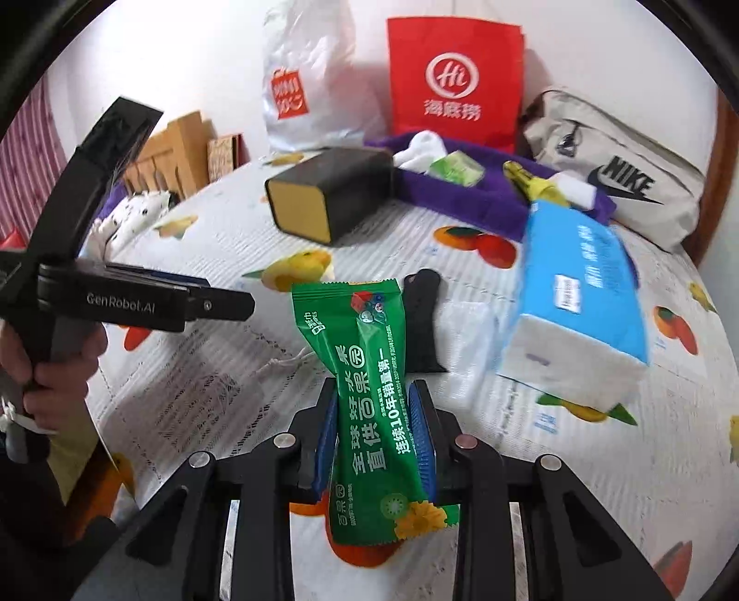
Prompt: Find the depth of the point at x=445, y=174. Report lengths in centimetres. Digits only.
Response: 29.4

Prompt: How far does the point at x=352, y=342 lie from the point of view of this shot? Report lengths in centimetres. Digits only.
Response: 12.1

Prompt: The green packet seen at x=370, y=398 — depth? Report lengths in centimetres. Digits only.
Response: 10.9

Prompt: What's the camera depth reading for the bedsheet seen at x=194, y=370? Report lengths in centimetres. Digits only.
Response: 16.8

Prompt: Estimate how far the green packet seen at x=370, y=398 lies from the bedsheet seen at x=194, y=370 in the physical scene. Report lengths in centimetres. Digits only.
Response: 13.8

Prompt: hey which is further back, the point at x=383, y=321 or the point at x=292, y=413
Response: point at x=292, y=413

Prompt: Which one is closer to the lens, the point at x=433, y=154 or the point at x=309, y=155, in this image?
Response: point at x=433, y=154

